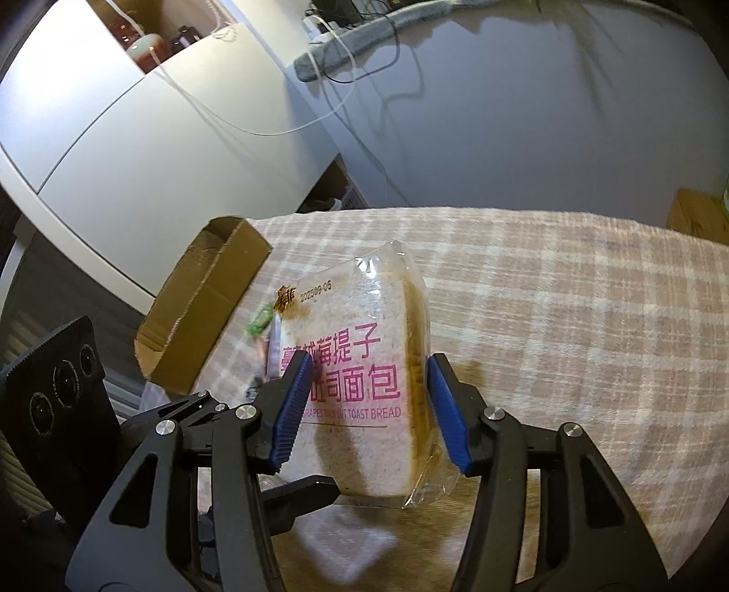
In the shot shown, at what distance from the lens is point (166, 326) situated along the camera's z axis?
40.2 centimetres

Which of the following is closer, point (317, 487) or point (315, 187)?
point (317, 487)

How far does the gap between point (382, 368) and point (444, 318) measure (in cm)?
12.1

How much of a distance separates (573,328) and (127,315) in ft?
2.505

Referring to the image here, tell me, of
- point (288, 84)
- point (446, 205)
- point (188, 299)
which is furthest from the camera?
point (446, 205)

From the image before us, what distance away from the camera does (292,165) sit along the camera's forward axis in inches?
26.13

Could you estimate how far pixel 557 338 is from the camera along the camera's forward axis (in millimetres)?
156

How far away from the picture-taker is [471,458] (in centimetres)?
5.9

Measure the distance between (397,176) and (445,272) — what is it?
0.644m

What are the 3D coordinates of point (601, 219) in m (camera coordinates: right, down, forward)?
(0.204, -0.060, 0.175)

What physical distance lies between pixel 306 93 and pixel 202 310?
0.638 metres

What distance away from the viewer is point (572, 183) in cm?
51.4

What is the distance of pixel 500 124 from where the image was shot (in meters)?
0.496

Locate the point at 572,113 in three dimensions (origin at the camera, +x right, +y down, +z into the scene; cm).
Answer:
(42.1, -35.8, 37.3)

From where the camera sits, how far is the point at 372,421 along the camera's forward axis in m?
0.097

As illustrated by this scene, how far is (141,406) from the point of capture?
360 millimetres

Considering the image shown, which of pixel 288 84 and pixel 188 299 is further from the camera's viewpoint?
pixel 288 84
